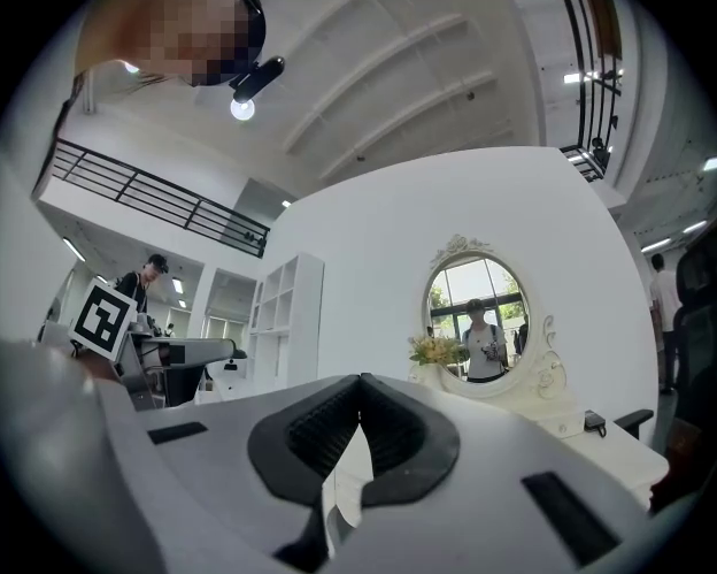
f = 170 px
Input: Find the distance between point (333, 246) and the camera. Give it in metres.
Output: 1.532 metres.
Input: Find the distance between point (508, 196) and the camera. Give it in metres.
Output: 0.666 metres.
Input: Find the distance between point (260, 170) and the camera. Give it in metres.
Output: 3.651 metres.
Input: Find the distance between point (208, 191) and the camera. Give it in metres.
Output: 2.788 metres.
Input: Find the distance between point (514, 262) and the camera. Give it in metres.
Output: 0.570 metres.
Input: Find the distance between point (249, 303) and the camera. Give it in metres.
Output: 4.022 metres.
